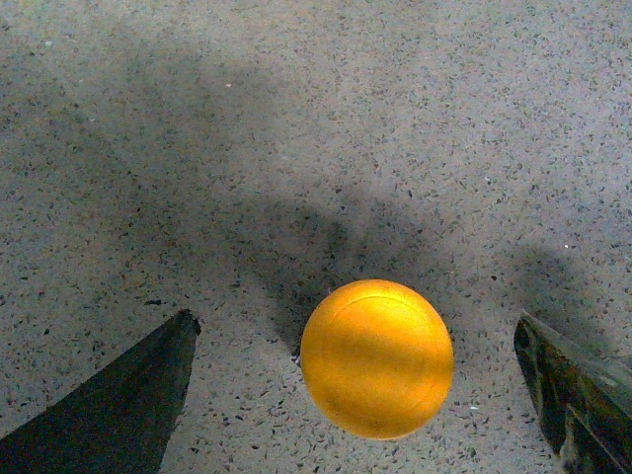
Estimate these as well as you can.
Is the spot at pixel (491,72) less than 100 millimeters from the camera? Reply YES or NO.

NO

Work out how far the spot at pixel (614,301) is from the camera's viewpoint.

Roughly 180 millimeters from the viewpoint.

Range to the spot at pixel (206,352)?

The depth is 165 millimeters.

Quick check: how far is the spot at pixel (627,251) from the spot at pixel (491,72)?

I'd say 120 millimeters.

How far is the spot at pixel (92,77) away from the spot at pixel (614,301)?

Roughly 287 millimeters.

